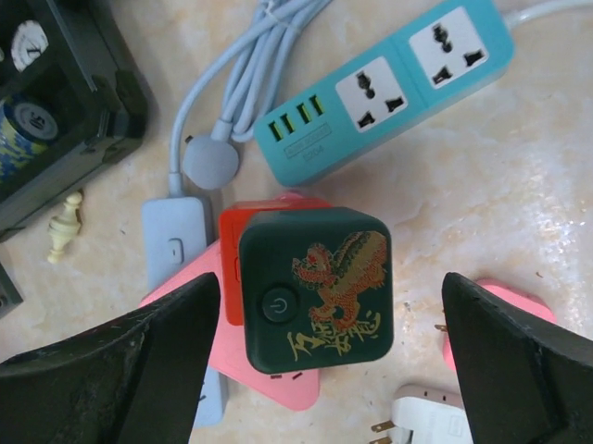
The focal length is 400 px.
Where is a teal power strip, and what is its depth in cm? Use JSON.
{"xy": [447, 55], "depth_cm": 22.4}
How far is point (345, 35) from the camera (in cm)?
26.5
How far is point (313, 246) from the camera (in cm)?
14.3
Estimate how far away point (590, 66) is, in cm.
23.4
